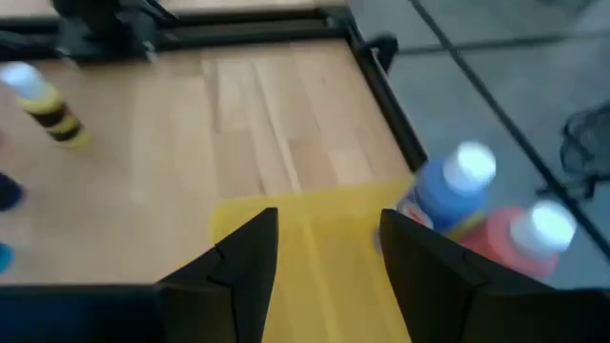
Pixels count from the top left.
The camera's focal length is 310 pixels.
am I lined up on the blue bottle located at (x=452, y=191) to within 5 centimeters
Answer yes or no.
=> no
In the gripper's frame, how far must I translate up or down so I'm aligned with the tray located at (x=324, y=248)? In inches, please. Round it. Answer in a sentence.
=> The up/down offset of the tray located at (x=324, y=248) from the tool axis, in gripper coordinates, is 6 inches down.
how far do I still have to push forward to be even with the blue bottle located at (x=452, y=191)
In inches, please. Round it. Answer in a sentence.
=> Along where the gripper points, the separation between its tips and the blue bottle located at (x=452, y=191) is 4 inches.
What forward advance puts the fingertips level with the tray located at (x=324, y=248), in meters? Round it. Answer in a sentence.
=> The remaining forward travel before the fingers are even with the tray located at (x=324, y=248) is 0.19 meters.
